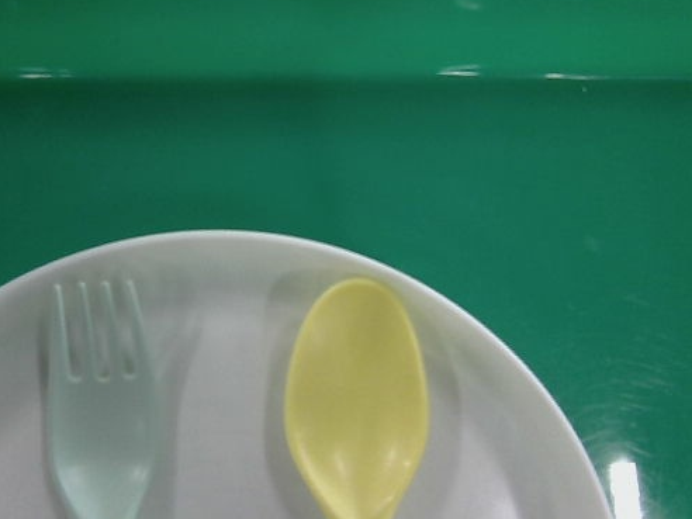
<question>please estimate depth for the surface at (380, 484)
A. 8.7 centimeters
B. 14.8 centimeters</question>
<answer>B.</answer>
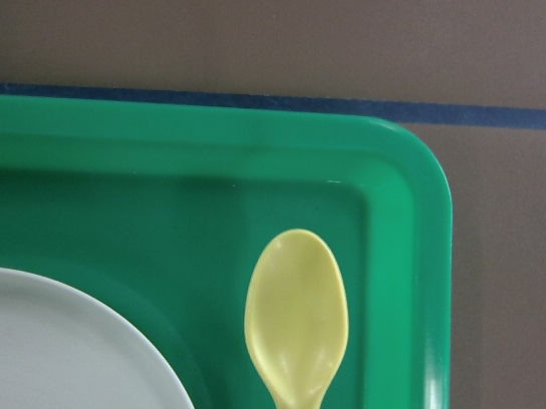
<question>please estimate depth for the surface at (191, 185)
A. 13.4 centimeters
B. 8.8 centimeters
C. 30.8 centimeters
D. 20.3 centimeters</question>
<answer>D.</answer>
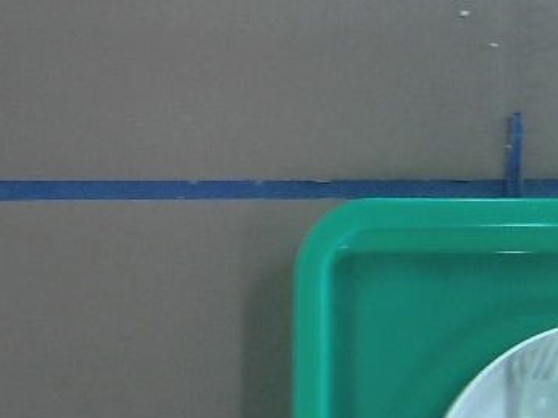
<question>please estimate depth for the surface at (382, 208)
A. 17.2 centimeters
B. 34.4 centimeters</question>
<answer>B.</answer>
